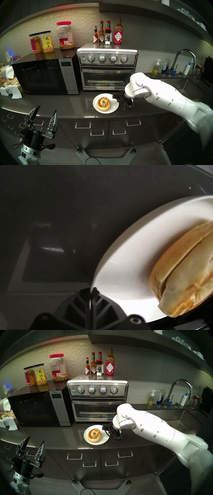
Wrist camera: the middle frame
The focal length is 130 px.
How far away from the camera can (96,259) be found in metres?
0.11

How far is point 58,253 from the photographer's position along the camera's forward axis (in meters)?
0.10

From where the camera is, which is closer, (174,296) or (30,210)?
(30,210)

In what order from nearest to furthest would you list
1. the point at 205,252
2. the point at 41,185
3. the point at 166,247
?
the point at 41,185, the point at 205,252, the point at 166,247

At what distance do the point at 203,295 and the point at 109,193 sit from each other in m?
0.12

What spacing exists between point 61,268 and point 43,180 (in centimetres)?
6.8

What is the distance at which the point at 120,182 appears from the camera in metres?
0.08

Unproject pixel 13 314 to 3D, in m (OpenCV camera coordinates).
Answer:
(-0.109, 0.079, 0.128)

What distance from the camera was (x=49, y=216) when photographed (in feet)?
0.26

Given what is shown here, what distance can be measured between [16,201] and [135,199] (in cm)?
7.5

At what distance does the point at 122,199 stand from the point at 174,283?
0.250ft

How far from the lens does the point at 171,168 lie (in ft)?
0.27

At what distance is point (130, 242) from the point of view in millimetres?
100

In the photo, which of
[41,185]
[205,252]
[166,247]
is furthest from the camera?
[166,247]

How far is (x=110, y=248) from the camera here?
104mm

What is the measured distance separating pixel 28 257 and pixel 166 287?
4.56 inches

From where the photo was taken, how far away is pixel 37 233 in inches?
3.28

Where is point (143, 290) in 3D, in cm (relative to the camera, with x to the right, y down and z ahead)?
(4.3, 4.9, 14.8)

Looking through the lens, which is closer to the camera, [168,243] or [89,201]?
[89,201]

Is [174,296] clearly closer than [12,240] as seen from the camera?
No

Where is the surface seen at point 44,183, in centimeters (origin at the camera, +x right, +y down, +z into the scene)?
(-3.4, -3.6, 6.8)

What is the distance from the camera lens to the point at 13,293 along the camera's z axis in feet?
0.35

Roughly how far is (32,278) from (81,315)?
0.195 feet
